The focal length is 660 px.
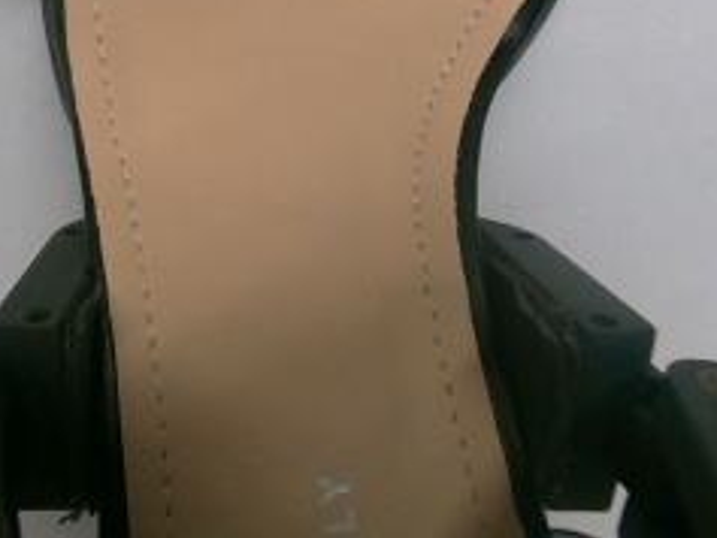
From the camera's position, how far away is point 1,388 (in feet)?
0.210

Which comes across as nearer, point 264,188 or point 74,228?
point 264,188

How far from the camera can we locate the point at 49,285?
0.070 metres

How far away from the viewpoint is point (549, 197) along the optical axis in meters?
0.124

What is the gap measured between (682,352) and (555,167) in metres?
0.042

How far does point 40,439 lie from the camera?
6.6 cm

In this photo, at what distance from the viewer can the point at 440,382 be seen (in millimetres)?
73

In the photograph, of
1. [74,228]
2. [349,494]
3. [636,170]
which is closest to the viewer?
[349,494]

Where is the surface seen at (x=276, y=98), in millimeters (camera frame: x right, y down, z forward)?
(-10, -20, 77)

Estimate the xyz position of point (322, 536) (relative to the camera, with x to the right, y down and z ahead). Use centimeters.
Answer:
(-0.4, 2.6, 6.5)

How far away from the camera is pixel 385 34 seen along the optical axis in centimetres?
8.2

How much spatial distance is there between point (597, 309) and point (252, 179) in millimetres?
40

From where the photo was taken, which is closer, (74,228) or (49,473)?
(49,473)

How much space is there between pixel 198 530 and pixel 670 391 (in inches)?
1.91

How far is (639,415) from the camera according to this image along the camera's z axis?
0.072 metres

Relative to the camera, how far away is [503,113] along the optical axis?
0.397ft

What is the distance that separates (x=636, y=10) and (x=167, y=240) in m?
0.101

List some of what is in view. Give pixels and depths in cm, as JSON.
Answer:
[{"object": "tan insole", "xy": [291, 216], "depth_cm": 7.3}]
